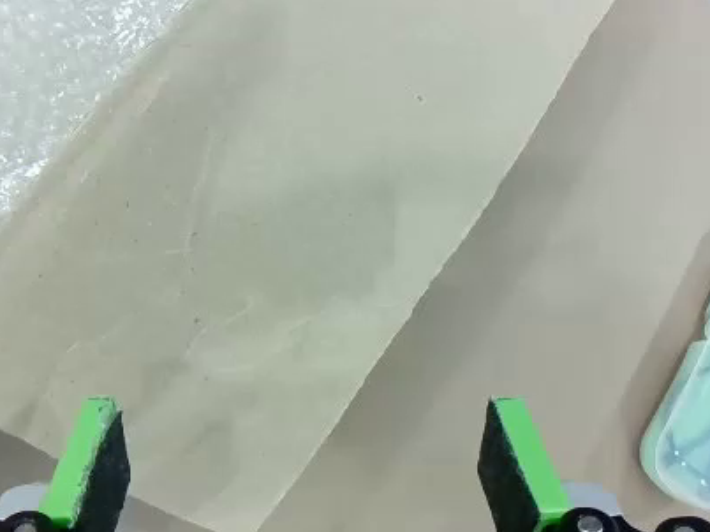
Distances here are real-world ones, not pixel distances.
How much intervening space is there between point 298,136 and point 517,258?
13.7 centimetres

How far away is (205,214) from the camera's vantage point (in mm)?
161

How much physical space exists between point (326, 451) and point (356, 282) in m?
0.080

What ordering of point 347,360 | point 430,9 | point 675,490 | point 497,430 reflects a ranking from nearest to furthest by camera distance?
point 497,430 < point 430,9 < point 347,360 < point 675,490

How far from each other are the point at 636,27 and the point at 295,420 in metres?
0.269

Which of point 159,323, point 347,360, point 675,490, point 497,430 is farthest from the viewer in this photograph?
point 675,490

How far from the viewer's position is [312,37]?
0.166 metres

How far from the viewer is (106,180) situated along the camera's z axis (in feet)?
0.465

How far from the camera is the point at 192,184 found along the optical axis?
0.510 feet

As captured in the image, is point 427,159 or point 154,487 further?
point 427,159

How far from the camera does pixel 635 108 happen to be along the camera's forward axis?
300 mm

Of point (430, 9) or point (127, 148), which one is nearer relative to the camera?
point (127, 148)

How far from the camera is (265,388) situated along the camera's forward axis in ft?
0.631

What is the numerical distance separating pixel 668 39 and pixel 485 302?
0.191 m

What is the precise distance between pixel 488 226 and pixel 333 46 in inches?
4.97

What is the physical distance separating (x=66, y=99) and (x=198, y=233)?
0.344 ft

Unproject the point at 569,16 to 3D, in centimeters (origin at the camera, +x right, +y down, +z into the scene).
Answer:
(9.1, -10.4, 24.4)

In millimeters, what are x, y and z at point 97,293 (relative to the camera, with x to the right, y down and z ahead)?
(-62, 7, 146)

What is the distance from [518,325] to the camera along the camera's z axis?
0.891ft

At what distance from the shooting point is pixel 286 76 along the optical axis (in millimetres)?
164

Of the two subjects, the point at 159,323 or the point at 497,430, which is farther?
the point at 159,323

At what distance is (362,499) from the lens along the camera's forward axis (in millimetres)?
248

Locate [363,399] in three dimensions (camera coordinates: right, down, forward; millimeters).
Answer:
(4, 53, 251)
